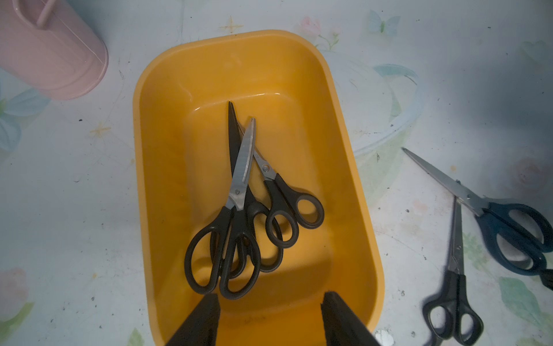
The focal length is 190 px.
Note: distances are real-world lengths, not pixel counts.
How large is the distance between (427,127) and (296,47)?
17.7 cm

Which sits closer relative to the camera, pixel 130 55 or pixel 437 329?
pixel 437 329

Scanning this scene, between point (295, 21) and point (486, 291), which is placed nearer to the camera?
point (486, 291)

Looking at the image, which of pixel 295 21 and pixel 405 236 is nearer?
pixel 405 236

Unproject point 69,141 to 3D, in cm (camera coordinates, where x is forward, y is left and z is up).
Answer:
(21.5, 22.4, 4.2)

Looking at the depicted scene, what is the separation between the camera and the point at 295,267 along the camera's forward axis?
195 millimetres

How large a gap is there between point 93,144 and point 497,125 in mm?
465

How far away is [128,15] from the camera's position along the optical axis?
0.798 ft

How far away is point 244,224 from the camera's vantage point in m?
0.180

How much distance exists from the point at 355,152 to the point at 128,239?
258mm

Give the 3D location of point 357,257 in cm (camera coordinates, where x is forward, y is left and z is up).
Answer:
(15.5, -6.9, -5.7)

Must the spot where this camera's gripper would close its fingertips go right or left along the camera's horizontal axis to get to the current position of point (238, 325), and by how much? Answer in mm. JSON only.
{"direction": "left", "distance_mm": 31}

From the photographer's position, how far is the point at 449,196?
0.697 ft

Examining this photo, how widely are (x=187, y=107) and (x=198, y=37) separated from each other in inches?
3.89

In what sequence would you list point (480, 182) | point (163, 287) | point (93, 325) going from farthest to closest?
point (480, 182) > point (93, 325) > point (163, 287)

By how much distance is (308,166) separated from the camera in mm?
211

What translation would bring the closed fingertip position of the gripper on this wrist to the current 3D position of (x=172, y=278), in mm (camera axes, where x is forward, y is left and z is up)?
(58, 78, -21)

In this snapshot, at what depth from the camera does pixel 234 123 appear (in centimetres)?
20.9

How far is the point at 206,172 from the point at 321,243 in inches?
5.52

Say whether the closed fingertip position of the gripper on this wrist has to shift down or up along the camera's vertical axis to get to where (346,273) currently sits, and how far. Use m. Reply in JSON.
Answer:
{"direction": "down", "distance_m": 0.027}

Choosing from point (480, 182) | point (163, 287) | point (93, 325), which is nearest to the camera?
point (163, 287)

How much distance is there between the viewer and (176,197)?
18.3cm

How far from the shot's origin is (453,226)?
0.679 ft

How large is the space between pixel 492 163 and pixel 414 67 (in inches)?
5.33

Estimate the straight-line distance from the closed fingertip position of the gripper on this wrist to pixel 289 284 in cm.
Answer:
10.8

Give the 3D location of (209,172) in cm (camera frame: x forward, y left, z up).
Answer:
(20.9, 6.7, 0.9)

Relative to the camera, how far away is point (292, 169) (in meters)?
0.211
